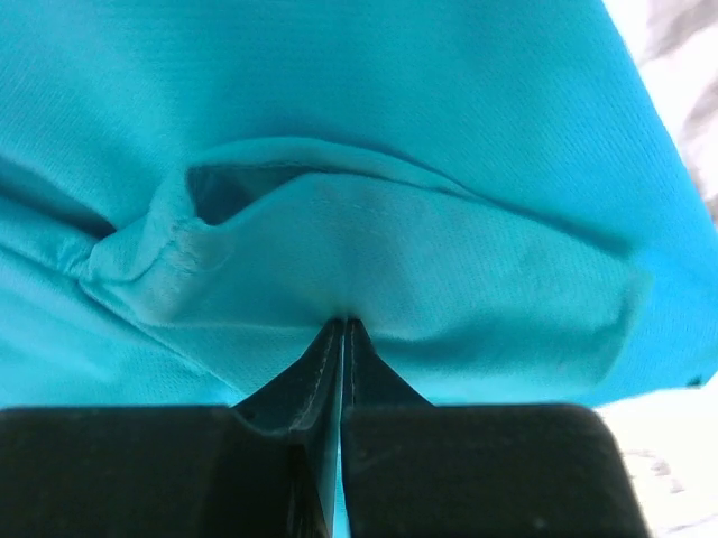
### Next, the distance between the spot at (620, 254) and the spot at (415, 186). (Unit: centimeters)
7.4 centimeters

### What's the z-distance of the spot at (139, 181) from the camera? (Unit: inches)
4.5 inches

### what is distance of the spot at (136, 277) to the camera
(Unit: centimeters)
12.5 centimeters

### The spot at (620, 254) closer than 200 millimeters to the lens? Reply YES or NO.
YES

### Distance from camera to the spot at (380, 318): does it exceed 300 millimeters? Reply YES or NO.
NO

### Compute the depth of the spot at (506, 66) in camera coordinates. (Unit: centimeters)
10.2 centimeters

